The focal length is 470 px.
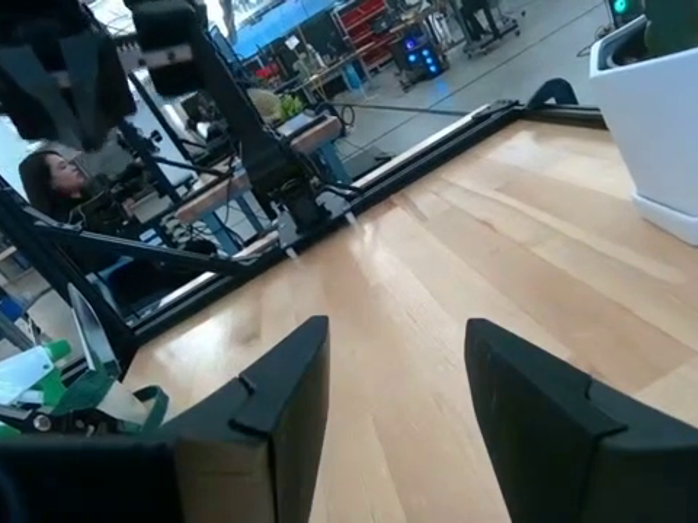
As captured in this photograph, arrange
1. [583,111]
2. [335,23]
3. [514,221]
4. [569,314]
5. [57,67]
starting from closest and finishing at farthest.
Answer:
[57,67]
[569,314]
[514,221]
[583,111]
[335,23]

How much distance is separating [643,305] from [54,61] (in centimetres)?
40.3

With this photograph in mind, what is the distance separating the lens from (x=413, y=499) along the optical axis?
0.898 ft

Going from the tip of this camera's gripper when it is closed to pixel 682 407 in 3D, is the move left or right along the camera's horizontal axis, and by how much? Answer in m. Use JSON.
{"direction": "right", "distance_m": 0.157}

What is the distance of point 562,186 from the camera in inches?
19.17

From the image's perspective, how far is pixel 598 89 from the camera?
301 millimetres

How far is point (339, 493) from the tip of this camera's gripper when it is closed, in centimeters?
23.7

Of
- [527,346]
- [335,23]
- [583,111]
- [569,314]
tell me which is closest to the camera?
[527,346]

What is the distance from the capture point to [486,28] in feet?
16.206

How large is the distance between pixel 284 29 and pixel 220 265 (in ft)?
15.594

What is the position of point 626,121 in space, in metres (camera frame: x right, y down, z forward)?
(0.183, -0.093, 0.306)

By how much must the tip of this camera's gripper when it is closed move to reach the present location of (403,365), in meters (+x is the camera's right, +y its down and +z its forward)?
(0.031, 0.066, 0.271)

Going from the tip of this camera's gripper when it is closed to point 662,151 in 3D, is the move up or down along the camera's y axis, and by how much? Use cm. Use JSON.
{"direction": "up", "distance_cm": 9.0}

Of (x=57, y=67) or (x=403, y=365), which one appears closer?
(x=57, y=67)

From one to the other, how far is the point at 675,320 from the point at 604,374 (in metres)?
0.057

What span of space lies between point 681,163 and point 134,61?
0.374 meters

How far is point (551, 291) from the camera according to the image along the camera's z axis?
361mm

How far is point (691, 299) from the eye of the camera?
0.286 m

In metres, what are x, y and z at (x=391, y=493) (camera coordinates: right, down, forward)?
(0.026, 0.140, 0.284)

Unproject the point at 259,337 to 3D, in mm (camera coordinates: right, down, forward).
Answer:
(-106, 91, 565)

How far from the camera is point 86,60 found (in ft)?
0.943

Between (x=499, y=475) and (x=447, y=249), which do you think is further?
(x=447, y=249)

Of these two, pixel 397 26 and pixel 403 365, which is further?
pixel 397 26

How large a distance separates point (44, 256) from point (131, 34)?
0.500 metres

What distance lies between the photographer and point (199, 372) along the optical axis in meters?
0.568

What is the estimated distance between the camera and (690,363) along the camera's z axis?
25.2 centimetres

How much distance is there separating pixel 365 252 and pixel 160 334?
37.8 centimetres
